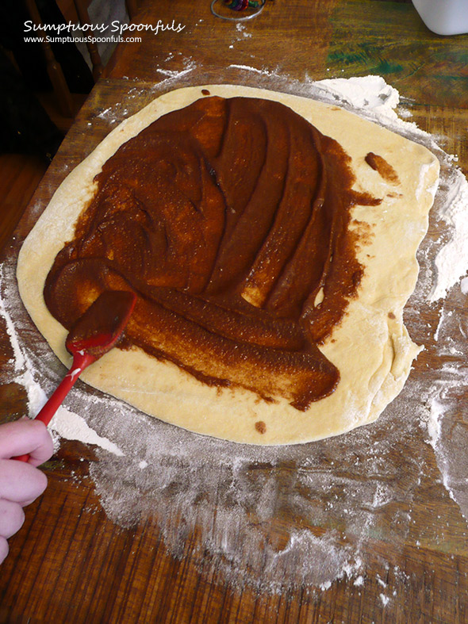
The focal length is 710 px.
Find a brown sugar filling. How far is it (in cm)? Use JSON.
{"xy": [222, 246], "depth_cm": 77.1}
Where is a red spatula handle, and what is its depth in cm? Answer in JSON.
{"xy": [62, 392], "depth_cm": 66.6}
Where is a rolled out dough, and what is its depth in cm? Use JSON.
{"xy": [351, 342], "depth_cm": 72.0}
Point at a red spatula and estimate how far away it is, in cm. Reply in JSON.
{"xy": [90, 342], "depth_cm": 71.2}
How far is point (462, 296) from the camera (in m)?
0.754
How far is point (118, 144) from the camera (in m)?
0.881
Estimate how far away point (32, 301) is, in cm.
76.6
